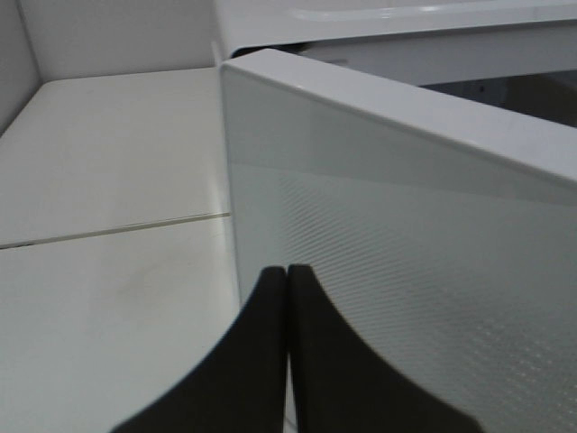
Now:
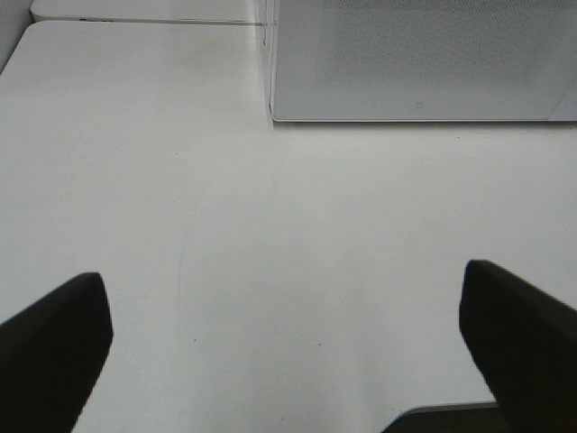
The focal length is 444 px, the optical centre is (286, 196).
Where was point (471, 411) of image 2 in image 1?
out of view
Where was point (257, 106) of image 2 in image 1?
hidden
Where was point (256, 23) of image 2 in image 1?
[224, 214]
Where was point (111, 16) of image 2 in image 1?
[32, 236]
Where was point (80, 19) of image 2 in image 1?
out of view
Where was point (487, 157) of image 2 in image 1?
out of view
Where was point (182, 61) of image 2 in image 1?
[124, 289]
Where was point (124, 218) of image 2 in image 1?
out of view
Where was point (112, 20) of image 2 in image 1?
[33, 240]
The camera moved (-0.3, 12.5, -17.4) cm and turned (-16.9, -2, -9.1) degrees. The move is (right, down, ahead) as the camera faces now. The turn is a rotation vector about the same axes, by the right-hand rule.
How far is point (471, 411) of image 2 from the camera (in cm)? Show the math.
In image 1: out of view, so can't triangulate
Depth ≈ 34.5 cm
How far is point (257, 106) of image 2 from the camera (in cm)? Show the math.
In image 1: hidden, so can't triangulate
Depth ≈ 58.1 cm
